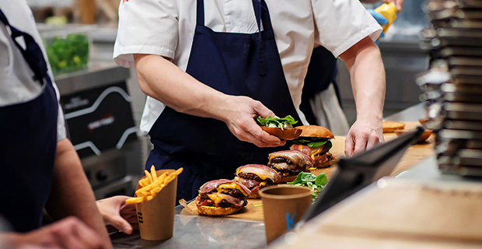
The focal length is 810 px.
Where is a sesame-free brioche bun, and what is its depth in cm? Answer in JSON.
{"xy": [217, 211], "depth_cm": 150.7}
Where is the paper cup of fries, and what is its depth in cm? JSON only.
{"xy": [156, 204], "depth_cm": 137.4}
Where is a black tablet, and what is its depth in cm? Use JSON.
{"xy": [362, 171], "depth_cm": 106.9}
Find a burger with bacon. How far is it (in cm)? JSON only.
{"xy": [221, 198], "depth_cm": 150.9}
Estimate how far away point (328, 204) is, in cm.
105.2
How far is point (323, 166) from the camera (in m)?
1.913
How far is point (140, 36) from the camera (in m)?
1.785
